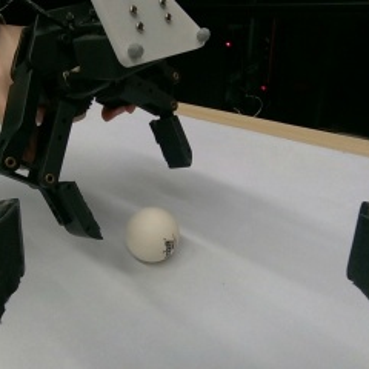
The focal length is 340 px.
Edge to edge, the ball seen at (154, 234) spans 37 mm.
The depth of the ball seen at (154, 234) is 229 mm.
